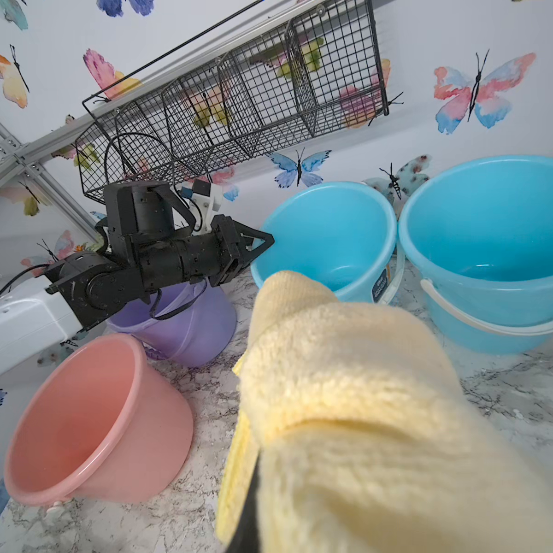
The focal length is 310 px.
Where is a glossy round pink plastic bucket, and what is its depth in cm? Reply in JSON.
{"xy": [105, 446], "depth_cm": 36.0}
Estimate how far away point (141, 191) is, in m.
0.346
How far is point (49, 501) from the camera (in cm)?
35.3
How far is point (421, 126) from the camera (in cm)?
57.4
